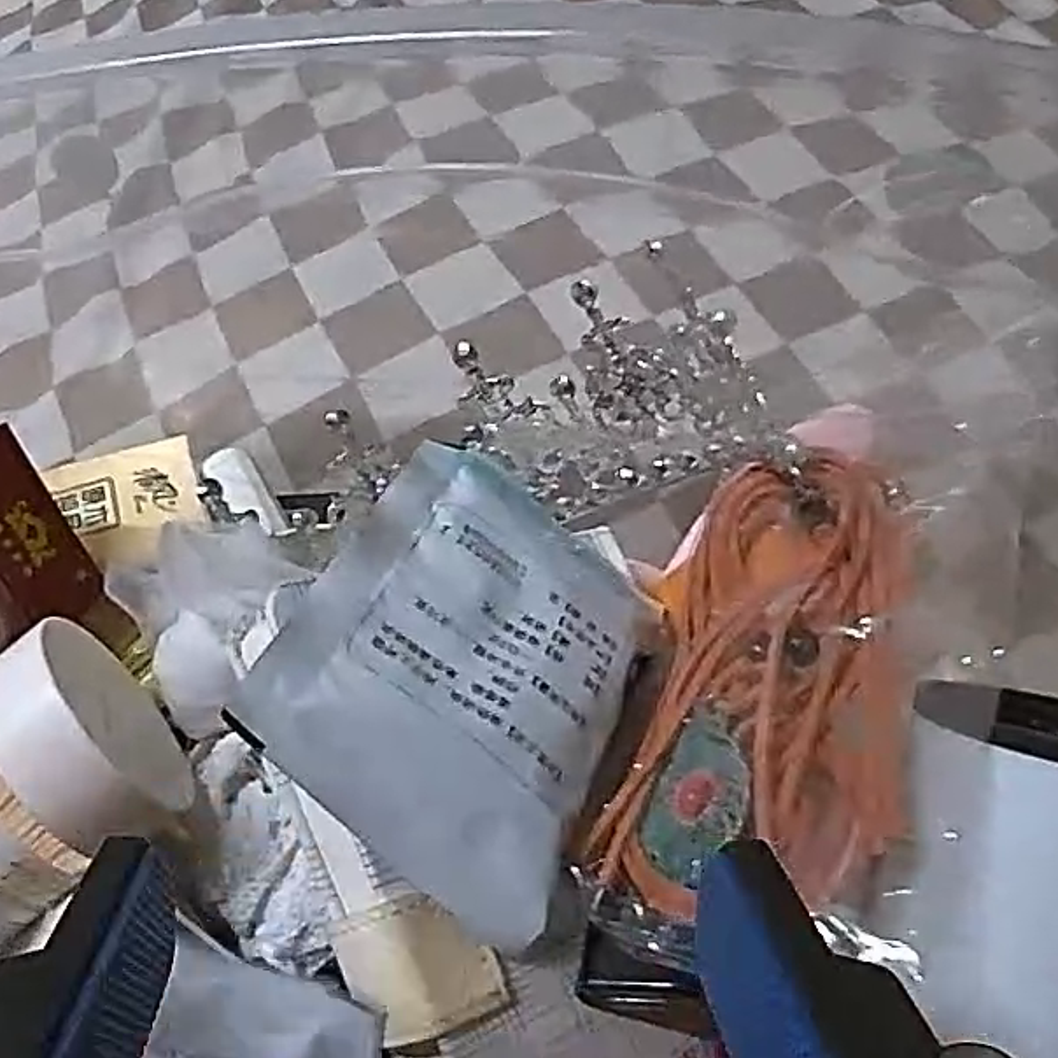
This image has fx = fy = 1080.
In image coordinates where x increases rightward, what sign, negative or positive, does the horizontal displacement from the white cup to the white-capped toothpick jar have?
negative
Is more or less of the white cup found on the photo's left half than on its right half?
less
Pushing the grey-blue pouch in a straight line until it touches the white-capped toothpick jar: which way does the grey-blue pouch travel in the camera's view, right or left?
left
